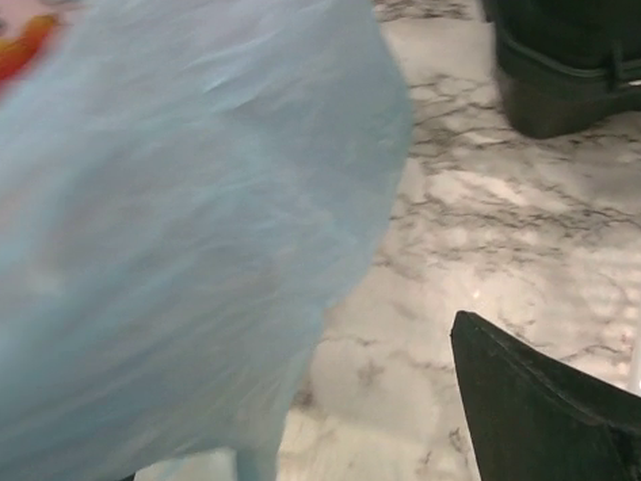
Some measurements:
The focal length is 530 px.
Quick one: depth of pixel (431, 12)?
A. 0.098 m B. 0.353 m C. 0.185 m
B. 0.353 m

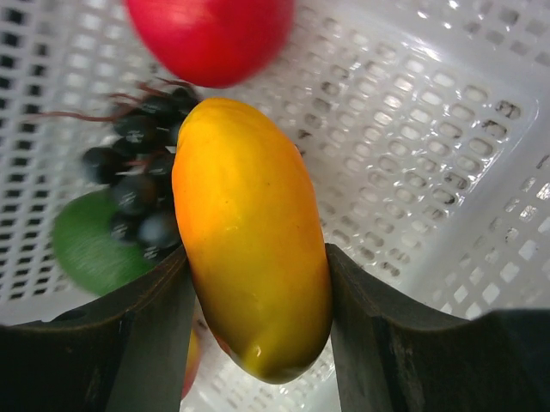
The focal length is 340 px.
Quick one: depth of pixel (424, 54)?
A. 0.160 m B. 0.077 m
A. 0.160 m

